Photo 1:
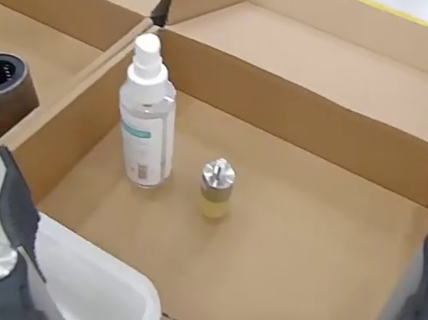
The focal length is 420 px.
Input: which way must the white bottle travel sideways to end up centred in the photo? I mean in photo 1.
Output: right
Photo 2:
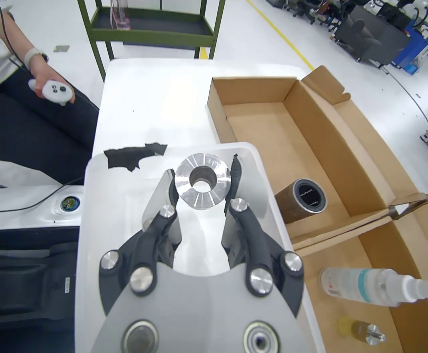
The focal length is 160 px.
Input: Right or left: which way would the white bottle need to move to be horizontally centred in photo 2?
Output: left
